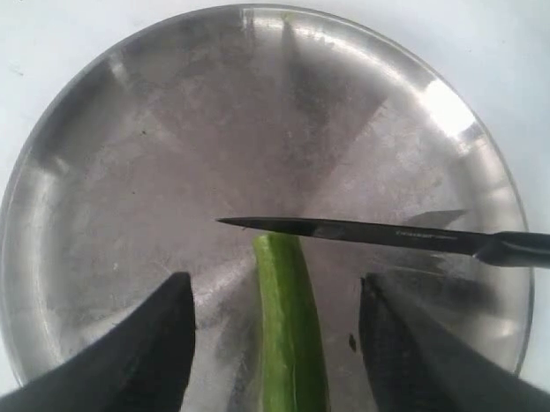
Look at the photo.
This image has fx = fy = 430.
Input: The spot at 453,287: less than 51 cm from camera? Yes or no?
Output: yes
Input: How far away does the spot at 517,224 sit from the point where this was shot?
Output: Maybe 23.9 cm.
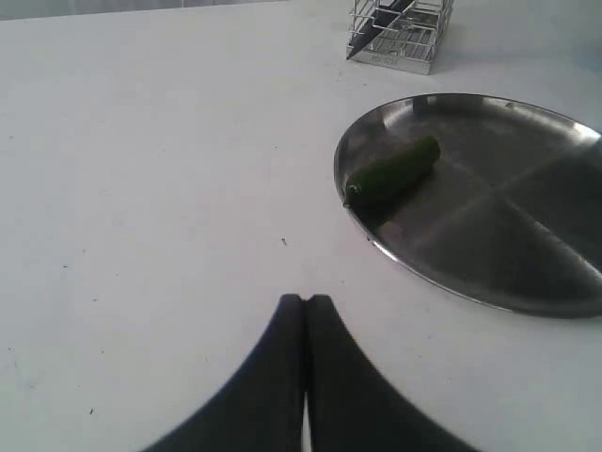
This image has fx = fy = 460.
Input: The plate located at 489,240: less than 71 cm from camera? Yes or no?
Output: yes
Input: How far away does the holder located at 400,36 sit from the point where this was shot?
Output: Maybe 62.5 cm.
